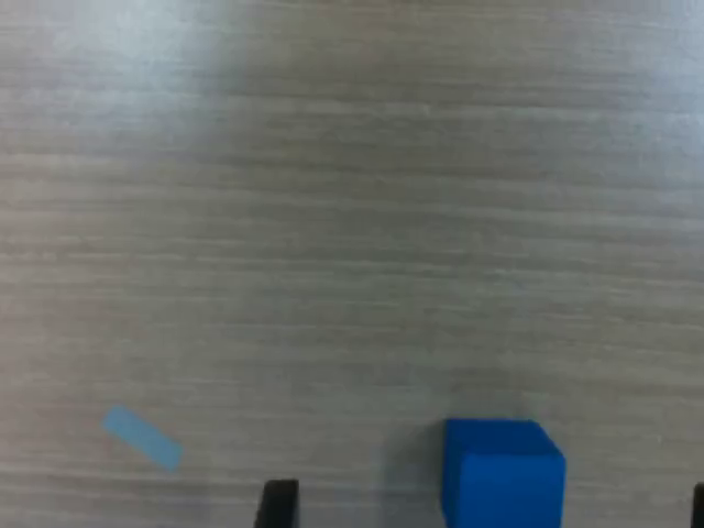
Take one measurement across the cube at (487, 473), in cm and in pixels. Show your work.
Physical size: about 3.1 cm
Edges: (443, 473), (564, 473)
Apparent size = 564 - 443 = 121 px
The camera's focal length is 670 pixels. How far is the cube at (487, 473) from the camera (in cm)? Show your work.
Depth = focal length * physical size / apparent size = 670 * 3.1 / 121 = 17.2 cm
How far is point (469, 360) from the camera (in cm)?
18.4
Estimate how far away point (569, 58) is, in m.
0.17
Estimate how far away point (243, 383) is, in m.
0.18
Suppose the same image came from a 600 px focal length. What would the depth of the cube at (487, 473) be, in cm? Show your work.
Depth = focal length * physical size / apparent size = 600 * 3.1 / 121 = 15.4 cm
